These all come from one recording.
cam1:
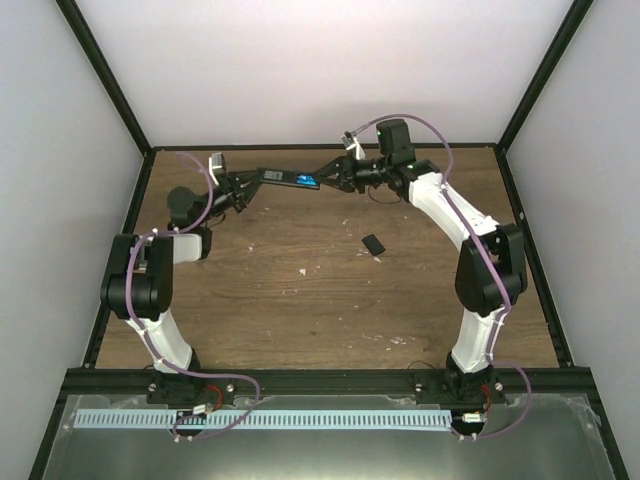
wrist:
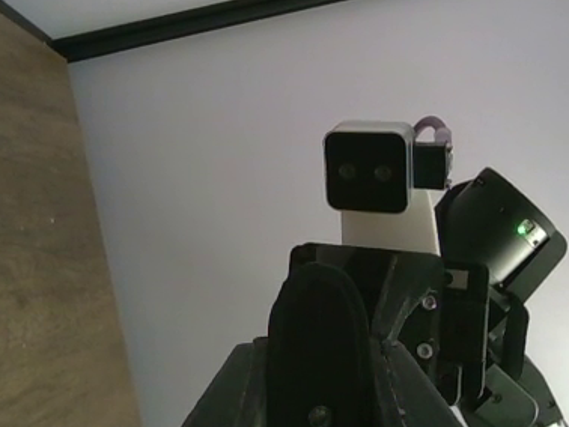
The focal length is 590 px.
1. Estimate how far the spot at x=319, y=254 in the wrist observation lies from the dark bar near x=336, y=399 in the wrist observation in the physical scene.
Approx. 0.210 m
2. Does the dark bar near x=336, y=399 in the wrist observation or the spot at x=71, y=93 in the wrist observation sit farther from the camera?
The spot at x=71, y=93 in the wrist observation
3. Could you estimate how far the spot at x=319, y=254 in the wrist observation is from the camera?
Approx. 0.283 m
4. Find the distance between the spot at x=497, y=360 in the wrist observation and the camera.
Approx. 0.366 m
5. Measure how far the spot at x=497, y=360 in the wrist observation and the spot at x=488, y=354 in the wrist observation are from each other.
Approx. 0.012 m
